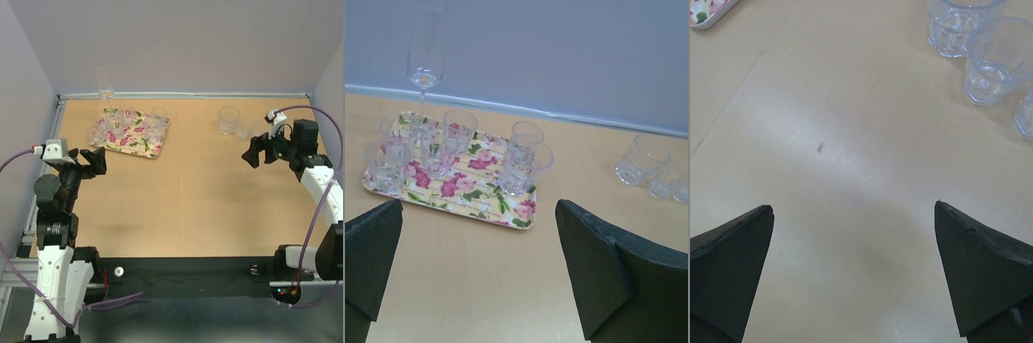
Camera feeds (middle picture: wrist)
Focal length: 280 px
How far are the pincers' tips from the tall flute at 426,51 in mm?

363 mm

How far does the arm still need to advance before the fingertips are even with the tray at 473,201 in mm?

191 mm

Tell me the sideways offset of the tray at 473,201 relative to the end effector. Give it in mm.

22 mm to the left

